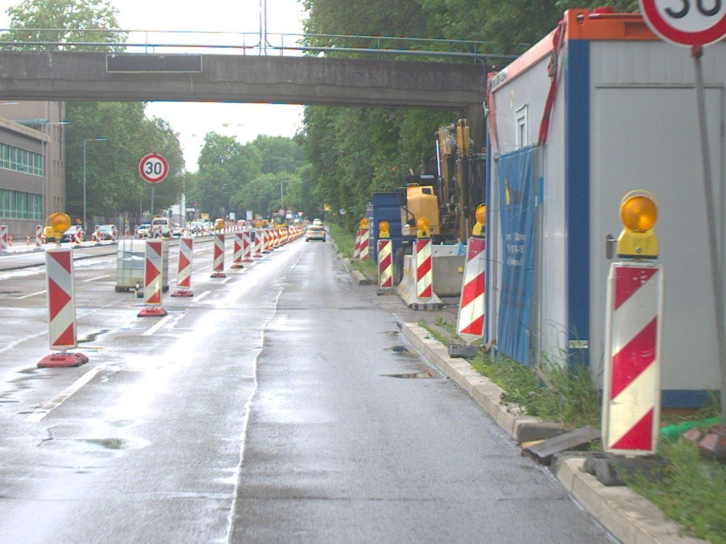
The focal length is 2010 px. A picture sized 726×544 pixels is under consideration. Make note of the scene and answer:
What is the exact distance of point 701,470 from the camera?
10.8 metres

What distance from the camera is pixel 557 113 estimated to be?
15824 millimetres

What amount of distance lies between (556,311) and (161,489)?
519cm

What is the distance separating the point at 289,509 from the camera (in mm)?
10896

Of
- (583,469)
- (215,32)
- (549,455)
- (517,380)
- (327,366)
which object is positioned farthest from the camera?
(215,32)

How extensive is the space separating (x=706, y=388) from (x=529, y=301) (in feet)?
10.5

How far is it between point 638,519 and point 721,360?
4.72m

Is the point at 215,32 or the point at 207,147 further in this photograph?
the point at 215,32

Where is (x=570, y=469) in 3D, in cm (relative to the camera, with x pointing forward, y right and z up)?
(1199, 123, -116)

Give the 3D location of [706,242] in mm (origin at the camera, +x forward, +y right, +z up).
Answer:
(14317, 2427, 207)

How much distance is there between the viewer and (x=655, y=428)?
43.9 ft

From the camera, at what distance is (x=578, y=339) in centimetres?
1481

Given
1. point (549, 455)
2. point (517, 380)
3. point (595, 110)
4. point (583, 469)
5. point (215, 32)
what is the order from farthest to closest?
1. point (215, 32)
2. point (517, 380)
3. point (595, 110)
4. point (549, 455)
5. point (583, 469)

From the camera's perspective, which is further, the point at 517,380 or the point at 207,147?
the point at 207,147

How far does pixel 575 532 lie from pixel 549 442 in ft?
11.8

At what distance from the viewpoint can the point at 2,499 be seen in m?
11.0

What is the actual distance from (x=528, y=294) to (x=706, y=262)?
3.44m

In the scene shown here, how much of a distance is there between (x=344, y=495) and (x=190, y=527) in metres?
1.39

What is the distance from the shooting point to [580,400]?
14.2 meters

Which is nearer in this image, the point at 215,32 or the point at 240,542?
the point at 240,542

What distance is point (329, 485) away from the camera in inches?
462

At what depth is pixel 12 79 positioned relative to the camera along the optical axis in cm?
5160

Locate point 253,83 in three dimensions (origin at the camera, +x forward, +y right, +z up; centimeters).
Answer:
(5192, -283, 483)
